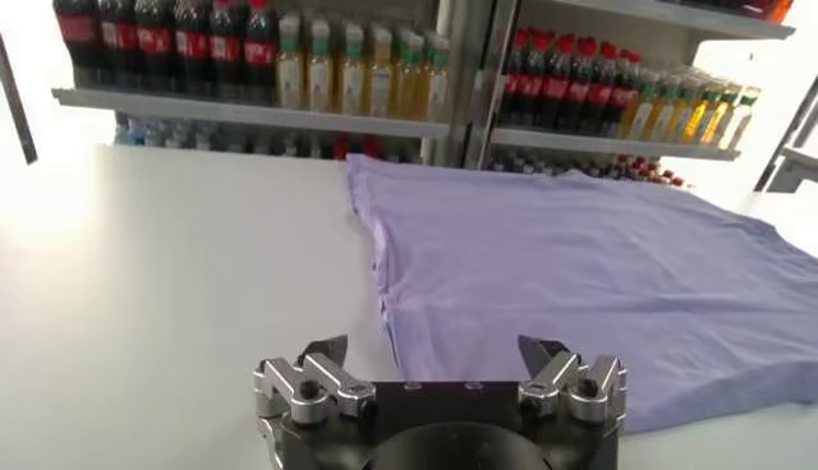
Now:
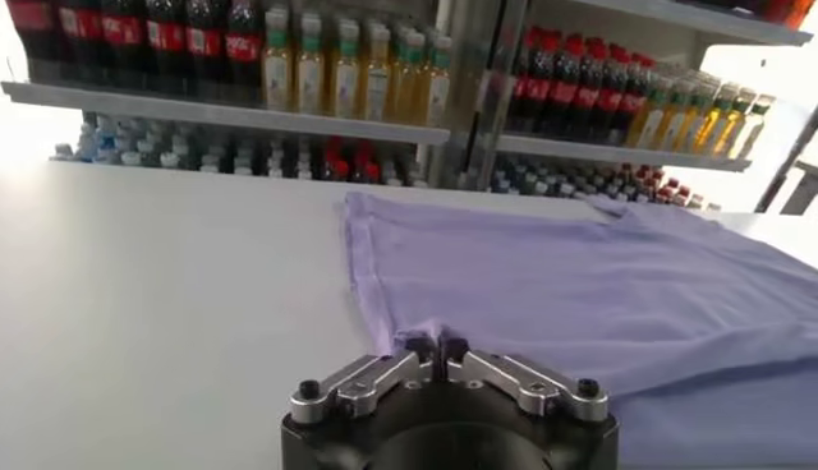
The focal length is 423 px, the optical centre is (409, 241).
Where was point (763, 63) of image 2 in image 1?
[751, 56]
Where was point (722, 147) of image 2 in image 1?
[712, 138]
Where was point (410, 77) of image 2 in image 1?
[411, 76]
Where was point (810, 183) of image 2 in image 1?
[797, 169]
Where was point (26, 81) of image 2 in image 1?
[71, 87]
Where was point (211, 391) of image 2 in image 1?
[246, 294]
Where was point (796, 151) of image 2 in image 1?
[786, 139]
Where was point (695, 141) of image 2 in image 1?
[685, 132]
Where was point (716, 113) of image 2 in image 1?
[704, 104]
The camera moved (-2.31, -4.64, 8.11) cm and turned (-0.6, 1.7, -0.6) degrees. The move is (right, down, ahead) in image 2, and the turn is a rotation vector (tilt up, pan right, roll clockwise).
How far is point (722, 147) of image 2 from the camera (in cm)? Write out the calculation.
Match in image 1: (712, 138)
Lens distortion: small
With the camera's turn undone = (712, 138) rotated by (0.6, -1.7, 0.6) degrees = (695, 139)
Disparity in x = 695 − 722 = -27 px
Pixels from centre = 695 − 409 = 286 px
Depth = (focal length × move right − pixels from centre × move ahead) ÷ disparity = (423 × (-2.31) − 286 × 8.11) ÷ (-27) = (-977.13 − 2319.46) ÷ (-27) = -3296.59 ÷ (-27) = 122.1 cm
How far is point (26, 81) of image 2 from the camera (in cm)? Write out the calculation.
Match in image 1: (71, 87)
Lens distortion: small
With the camera's turn undone = (71, 87) rotated by (0.6, -1.7, 0.6) degrees = (50, 74)
Disparity in x = 50 − 26 = 24 px
Pixels from centre = 50 − 409 = -359 px
Depth = (focal length × move right − pixels from centre × move ahead) ÷ disparity = (423 × (-2.31) − (-359) × 8.11) ÷ 24 = (-977.13 − (-2911.49)) ÷ 24 = 1934.36 ÷ 24 = 80.6 cm
